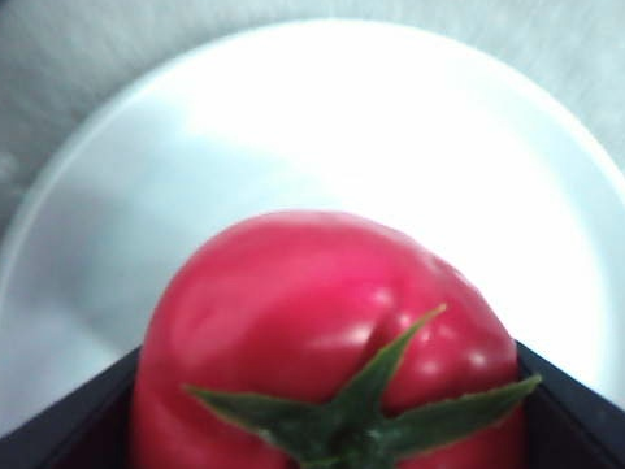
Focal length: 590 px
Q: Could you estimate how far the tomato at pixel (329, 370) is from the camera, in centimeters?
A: 8.4 centimeters from the camera.
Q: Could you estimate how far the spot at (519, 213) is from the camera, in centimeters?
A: 18.4 centimeters from the camera.
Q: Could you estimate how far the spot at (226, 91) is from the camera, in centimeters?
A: 17.5 centimeters from the camera.
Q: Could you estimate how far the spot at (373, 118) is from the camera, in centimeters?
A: 18.2 centimeters from the camera.
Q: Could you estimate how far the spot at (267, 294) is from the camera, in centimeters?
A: 8.9 centimeters from the camera.
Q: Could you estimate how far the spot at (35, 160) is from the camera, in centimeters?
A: 17.6 centimeters from the camera.
